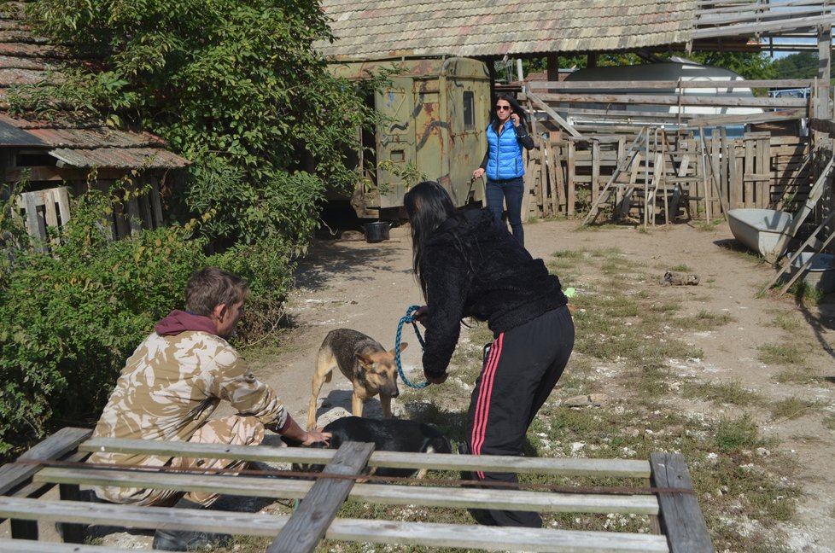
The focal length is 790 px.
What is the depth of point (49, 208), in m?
6.531
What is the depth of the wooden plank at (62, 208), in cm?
669.5
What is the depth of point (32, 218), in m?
6.270
